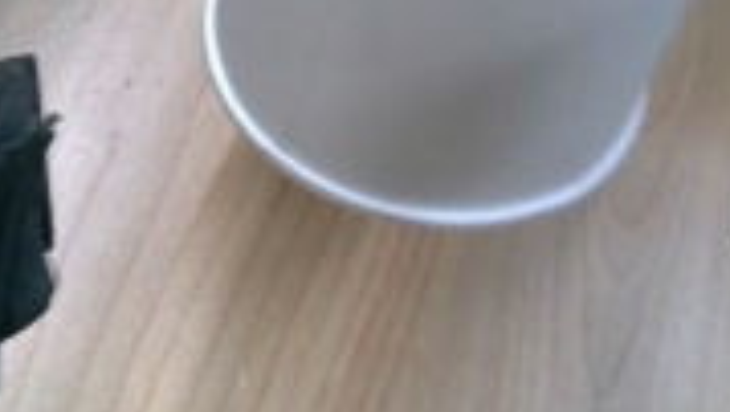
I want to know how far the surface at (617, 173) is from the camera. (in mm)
approximately 243 millimeters
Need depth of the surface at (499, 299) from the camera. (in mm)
approximately 220 millimeters
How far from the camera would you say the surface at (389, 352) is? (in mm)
approximately 208 millimeters
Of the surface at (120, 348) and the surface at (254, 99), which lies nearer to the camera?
the surface at (254, 99)
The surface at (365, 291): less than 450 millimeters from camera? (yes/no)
yes
